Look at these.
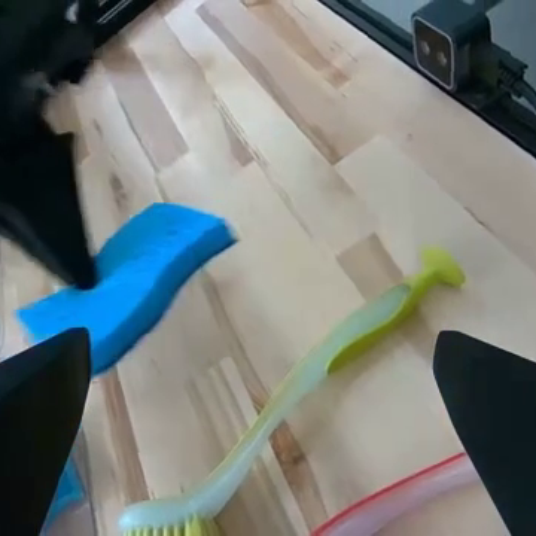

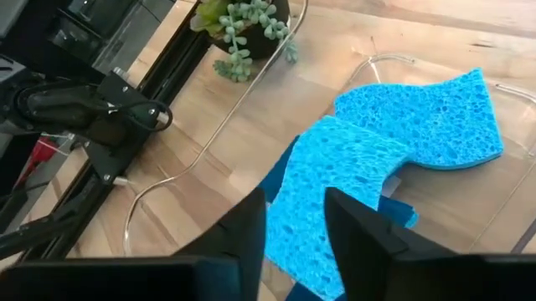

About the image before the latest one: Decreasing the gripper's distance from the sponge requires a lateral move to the left.
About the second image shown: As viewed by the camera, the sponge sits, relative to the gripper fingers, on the right.
